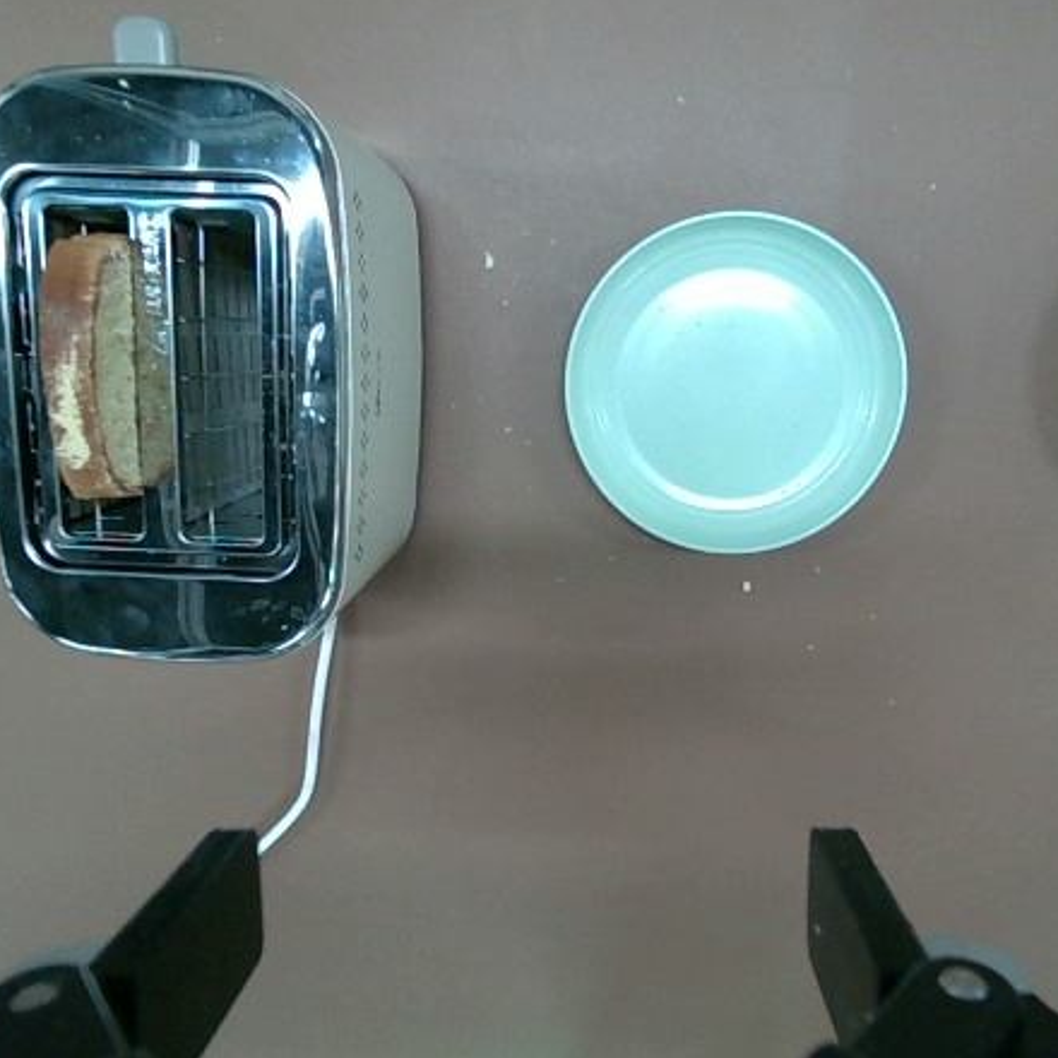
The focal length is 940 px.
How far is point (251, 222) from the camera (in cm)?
37.9
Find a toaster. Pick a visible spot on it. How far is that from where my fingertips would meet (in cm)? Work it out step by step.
Where the fingertips would meet: pixel (538, 847), depth ≈ 16.4 cm
Toaster: pixel (270, 232), depth ≈ 37.6 cm
Forward = object depth - fingertip depth = 37.6 - 16.4 = 21.2 cm
Right of the fingertips ≈ -12.2 cm
Down from the fingertips ≈ -16.9 cm
Distance = sqrt(forward^2 + right^2 + down^2) = sqrt(21.2^2 + (-12.2)^2 + (-16.9)^2) = 29.7 cm
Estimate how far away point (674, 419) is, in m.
0.562
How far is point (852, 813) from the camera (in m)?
0.617
